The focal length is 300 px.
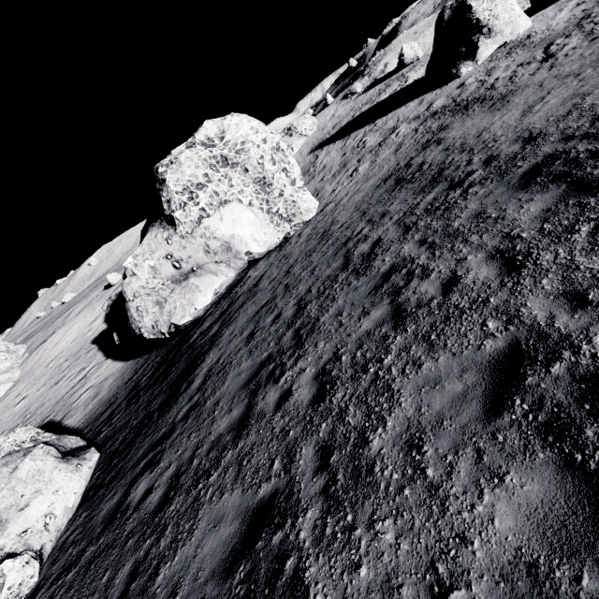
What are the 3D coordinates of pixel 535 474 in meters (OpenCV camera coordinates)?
(2.26, 1.68, 2.87)

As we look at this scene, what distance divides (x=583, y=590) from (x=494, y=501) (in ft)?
2.46

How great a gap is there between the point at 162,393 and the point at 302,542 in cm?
1017

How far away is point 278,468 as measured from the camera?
16.3 ft

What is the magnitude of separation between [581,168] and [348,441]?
7.05m

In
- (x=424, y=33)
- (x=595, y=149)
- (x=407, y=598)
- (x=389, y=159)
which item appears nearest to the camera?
(x=407, y=598)

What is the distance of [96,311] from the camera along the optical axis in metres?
42.8

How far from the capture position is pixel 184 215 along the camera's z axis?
50.0ft

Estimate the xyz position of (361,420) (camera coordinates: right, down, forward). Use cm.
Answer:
(97, 188, 466)

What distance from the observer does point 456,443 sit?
353cm

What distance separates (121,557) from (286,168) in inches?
636

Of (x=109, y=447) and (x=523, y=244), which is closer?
(x=523, y=244)

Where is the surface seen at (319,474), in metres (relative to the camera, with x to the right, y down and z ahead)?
(0.29, 2.56, 4.39)

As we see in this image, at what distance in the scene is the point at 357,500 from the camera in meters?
3.74

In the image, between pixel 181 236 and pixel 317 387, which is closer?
pixel 317 387

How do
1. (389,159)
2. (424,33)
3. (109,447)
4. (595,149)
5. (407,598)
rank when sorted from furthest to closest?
1. (424,33)
2. (389,159)
3. (109,447)
4. (595,149)
5. (407,598)

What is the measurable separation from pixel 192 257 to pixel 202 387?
8.62 metres

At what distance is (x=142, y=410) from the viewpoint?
12250 mm

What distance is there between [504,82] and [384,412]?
1806 centimetres

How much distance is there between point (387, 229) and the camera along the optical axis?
9883 millimetres

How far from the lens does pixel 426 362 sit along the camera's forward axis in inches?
186

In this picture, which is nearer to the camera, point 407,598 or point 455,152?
point 407,598

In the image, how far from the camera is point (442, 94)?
2011 centimetres
